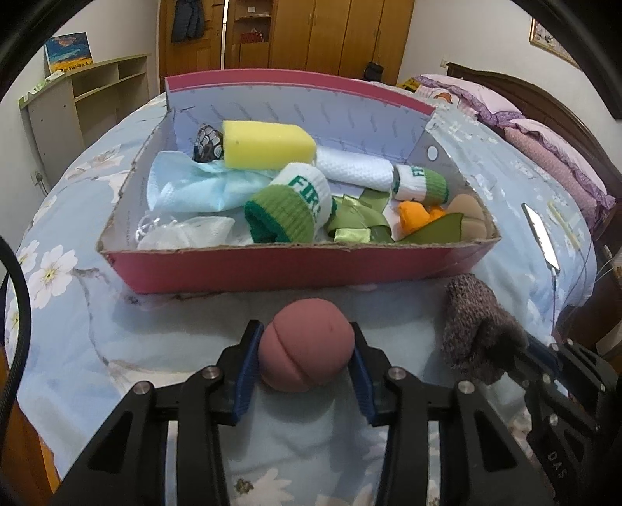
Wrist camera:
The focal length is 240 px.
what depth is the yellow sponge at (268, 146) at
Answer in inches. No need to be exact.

That's 6 in.

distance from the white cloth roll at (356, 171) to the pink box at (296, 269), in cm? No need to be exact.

Best guess: 12 cm.

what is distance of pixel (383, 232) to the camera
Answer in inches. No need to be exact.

Depth: 6 in.

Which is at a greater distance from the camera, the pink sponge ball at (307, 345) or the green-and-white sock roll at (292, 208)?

The green-and-white sock roll is the more distant one.

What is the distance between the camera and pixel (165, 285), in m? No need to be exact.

Somewhere near 0.12 m.

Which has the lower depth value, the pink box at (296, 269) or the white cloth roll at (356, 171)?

The pink box is in front.

